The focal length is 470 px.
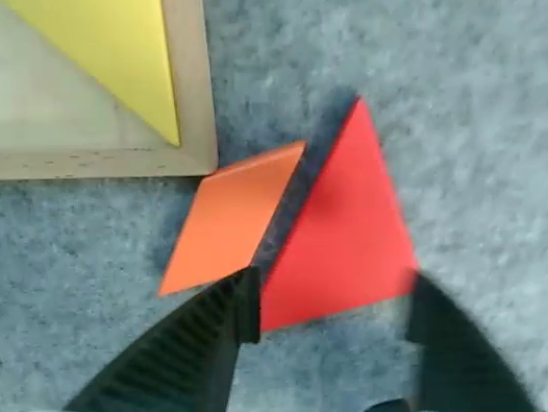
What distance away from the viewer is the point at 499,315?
167 millimetres

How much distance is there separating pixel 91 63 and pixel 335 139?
75mm

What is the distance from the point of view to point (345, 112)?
0.15 metres

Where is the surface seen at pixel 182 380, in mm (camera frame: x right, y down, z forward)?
(-17, 32, 87)

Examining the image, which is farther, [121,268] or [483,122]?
[121,268]

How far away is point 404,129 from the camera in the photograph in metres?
0.15

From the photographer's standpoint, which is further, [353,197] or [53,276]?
[53,276]

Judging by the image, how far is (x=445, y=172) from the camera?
0.15m

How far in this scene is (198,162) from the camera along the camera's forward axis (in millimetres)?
147

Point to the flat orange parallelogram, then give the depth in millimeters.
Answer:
[228, 220], 149 millimeters

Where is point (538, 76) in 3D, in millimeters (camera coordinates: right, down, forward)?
(79, -38, 137)

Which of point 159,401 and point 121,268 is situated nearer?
point 159,401

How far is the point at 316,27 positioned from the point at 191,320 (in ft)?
0.30

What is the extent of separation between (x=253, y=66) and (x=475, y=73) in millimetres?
67

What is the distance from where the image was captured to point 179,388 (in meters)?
0.09

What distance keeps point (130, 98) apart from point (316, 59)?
5.6 centimetres

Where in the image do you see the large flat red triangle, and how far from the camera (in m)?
(339, 224), 0.153 m

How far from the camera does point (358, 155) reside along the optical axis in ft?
0.46

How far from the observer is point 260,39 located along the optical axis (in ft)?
0.46
